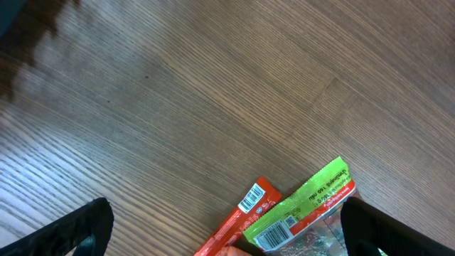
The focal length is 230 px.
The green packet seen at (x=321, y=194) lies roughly 206 mm from the fingertips.
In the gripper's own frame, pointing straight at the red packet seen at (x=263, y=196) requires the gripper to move down.
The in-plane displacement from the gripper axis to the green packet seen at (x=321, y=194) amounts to 108 mm to the right and 112 mm down.
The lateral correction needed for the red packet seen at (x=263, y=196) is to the right.
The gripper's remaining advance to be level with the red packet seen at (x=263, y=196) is 132 mm.
